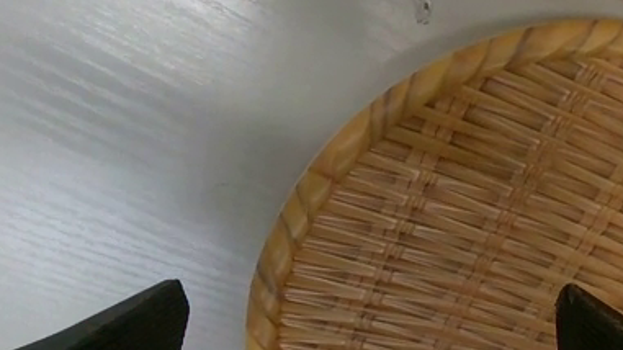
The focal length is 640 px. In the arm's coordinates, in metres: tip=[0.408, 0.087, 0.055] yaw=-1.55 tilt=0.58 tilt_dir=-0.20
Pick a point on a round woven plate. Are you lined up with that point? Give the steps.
Round woven plate: at (618, 159)
Where the gripper would land: (356, 254)
Gap right in the picture ≈ 0.073 m
Gap up in the picture ≈ 0.024 m
Picture right, in the arm's axes = (cos(yaw), sin(yaw)) = (cos(-1.55), sin(-1.55)) = (0.021, -1.000)
Picture up, in the arm's axes = (-sin(yaw), cos(yaw)) = (1.000, 0.021)
Move = gap right × picture right + gap up × picture up = 0.073 × (0.021, -1.000) + 0.024 × (1.000, 0.021) = (0.026, -0.072) m
Goal = tip + move = (0.408, 0.087) + (0.026, -0.072) = (0.434, 0.015) m
Length of the move = √(0.026² + (-0.072)²) = 0.077 m
Lined up (within 0.02 m)? 0.077 ≥ 0.02, so no
